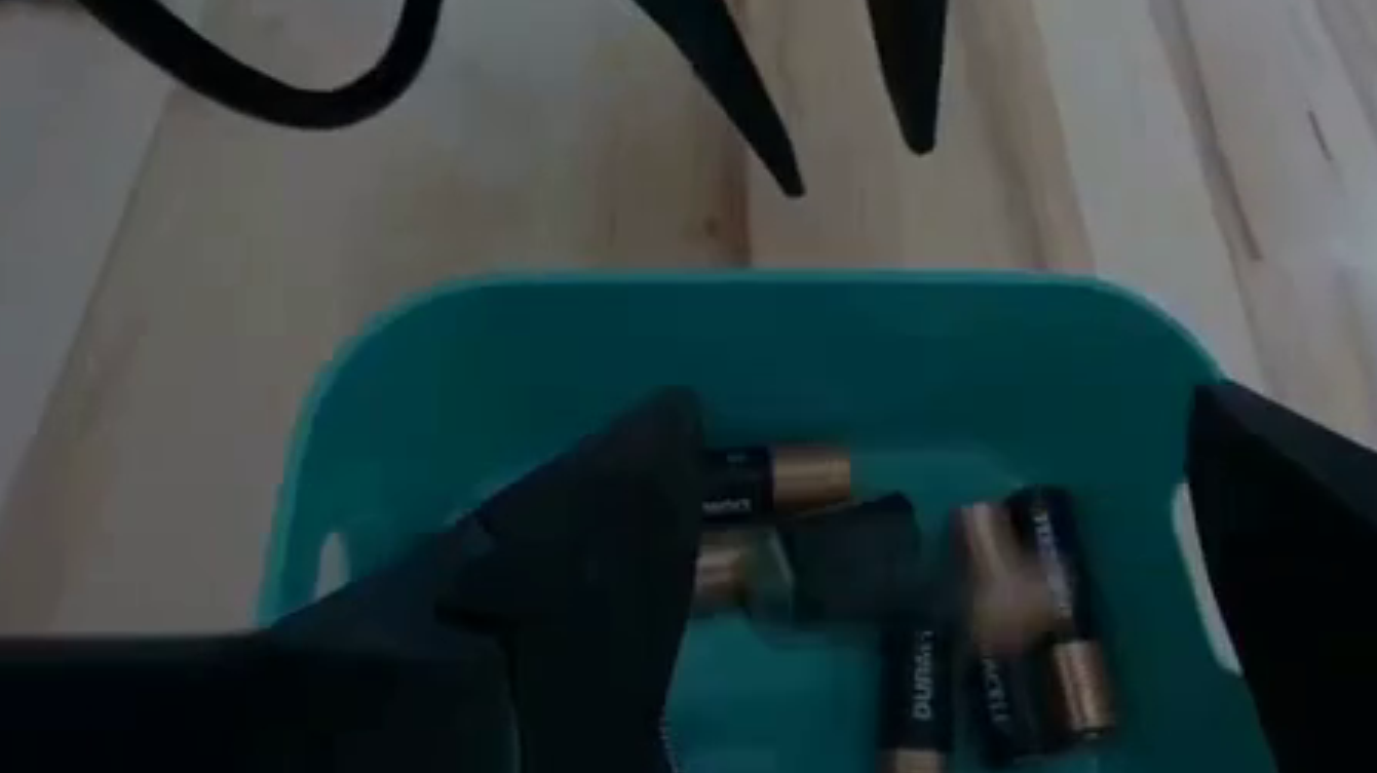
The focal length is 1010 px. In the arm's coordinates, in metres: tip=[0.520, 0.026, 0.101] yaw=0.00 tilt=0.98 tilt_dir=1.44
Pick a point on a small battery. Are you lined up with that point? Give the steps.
Small battery: pixel (919, 648)
Where the gripper would land if lowered vertically: (782, 656)
Offset right in the picture ≈ 0.025 m
Offset up in the picture ≈ 0.000 m
Picture right, in the arm's axes = (cos(yaw), sin(yaw)) = (cos(0.00), sin(0.00)) = (1.000, 0.000)
Picture up, in the arm's axes = (-sin(yaw), cos(yaw)) = (0.000, 1.000)
Move = offset right × picture right + offset up × picture up = 0.025 × (1.000, 0.000) + 0.000 × (0.000, 1.000) = (0.025, 0.000) m
Target = tip + move = (0.520, 0.026) + (0.025, 0.000) = (0.545, 0.026) m
Distance to move = √(0.025² + 0.000²) = 0.025 m
Lined up (within 0.02 m)? 0.025 ≥ 0.02, so no
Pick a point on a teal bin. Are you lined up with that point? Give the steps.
Teal bin: pixel (999, 383)
Where the gripper would land if lowered vertically: (782, 656)
Offset right in the picture ≈ 0.038 m
Offset up in the picture ≈ 0.048 m
Picture right, in the arm's axes = (cos(yaw), sin(yaw)) = (cos(0.00), sin(0.00)) = (1.000, 0.000)
Picture up, in the arm's axes = (-sin(yaw), cos(yaw)) = (0.000, 1.000)
Move = offset right × picture right + offset up × picture up = 0.038 × (1.000, 0.000) + 0.048 × (0.000, 1.000) = (0.038, 0.048) m
Target = tip + move = (0.520, 0.026) + (0.038, 0.048) = (0.558, 0.074) m
Distance to move = √(0.038² + 0.048²) = 0.061 m
Lined up (within 0.02 m)? 0.061 ≥ 0.02, so no
